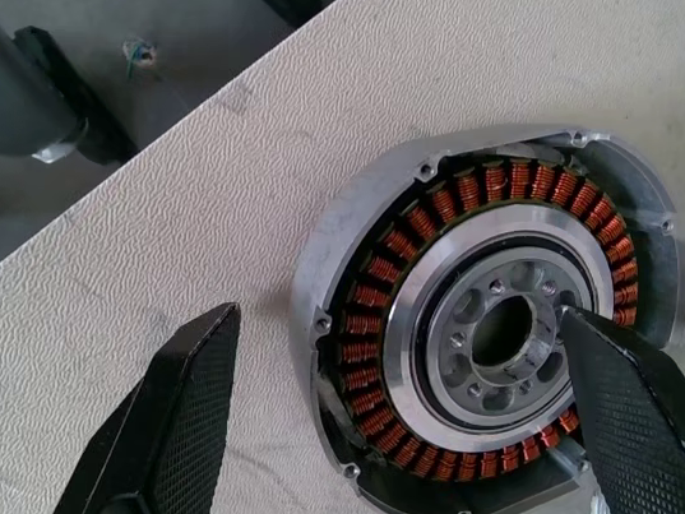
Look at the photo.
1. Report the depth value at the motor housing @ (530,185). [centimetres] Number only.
9.9
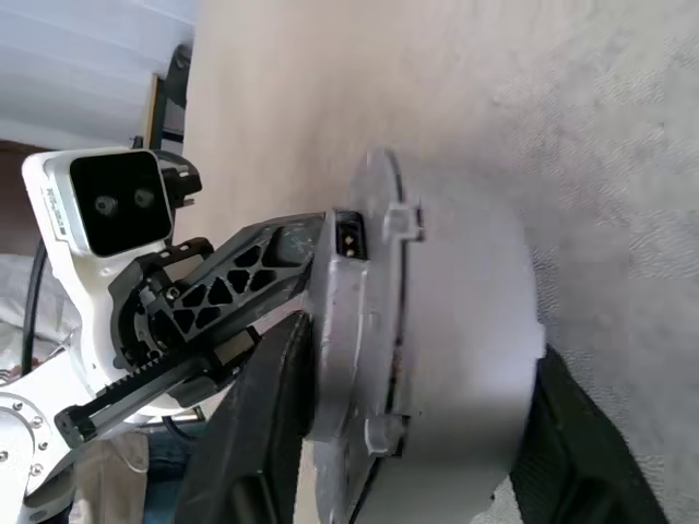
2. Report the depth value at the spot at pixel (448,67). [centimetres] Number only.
14.8
